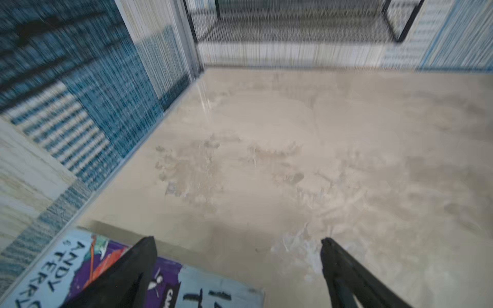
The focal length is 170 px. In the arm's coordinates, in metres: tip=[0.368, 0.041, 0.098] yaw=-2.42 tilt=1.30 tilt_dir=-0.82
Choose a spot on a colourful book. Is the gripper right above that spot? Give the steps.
Colourful book: pixel (80, 266)
Where the gripper would land: (244, 284)
Offset right in the picture ≈ -0.138 m
Offset up in the picture ≈ 0.011 m
Picture right, in the arm's axes = (cos(yaw), sin(yaw)) = (cos(-2.42), sin(-2.42)) = (-0.751, -0.661)
Picture up, in the arm's axes = (-sin(yaw), cos(yaw)) = (0.661, -0.751)
Move = offset right * picture right + offset up * picture up = -0.138 * (-0.751, -0.661) + 0.011 * (0.661, -0.751) = (0.111, 0.083) m
Goal = tip + move = (0.368, 0.041) + (0.111, 0.083) = (0.479, 0.124) m
Distance to move = sqrt(0.111^2 + 0.083^2) = 0.139 m
Lined up (within 0.02 m)? 0.139 >= 0.02, so no
